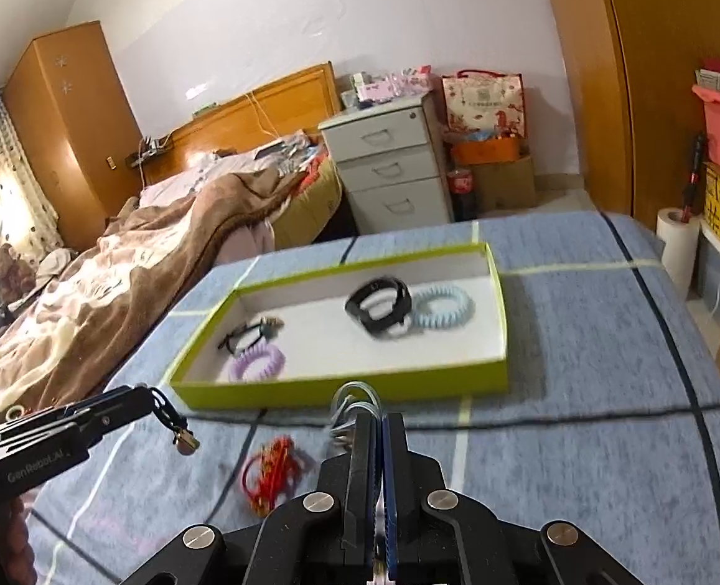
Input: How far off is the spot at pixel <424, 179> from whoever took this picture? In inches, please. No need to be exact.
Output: 55 in or so.
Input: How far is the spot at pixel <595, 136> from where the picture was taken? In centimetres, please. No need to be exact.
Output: It's 110 cm away.
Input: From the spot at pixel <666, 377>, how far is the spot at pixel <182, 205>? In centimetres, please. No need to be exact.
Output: It comes to 160 cm.
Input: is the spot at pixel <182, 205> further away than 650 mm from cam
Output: yes
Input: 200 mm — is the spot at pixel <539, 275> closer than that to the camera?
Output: no
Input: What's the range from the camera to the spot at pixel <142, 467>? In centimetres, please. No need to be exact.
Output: 27 cm or so.
